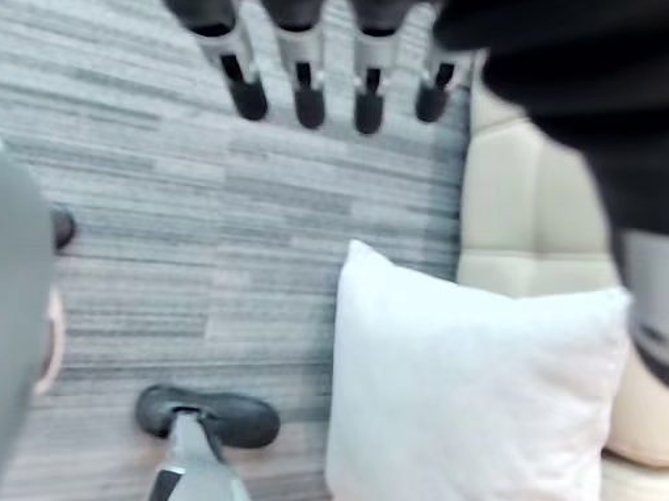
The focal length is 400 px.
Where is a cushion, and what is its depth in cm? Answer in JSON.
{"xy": [472, 394], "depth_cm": 38.0}
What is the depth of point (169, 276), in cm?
54.2
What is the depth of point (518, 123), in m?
0.576
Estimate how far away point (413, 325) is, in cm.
45.4
